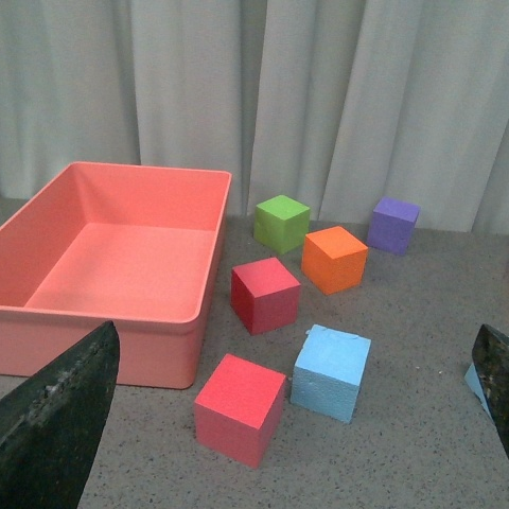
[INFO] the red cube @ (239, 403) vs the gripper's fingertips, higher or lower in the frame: lower
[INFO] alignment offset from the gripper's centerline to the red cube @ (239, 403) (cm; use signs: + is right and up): -2.2, -20.5
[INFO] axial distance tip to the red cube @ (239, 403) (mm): 161
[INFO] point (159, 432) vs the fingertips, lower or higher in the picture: lower
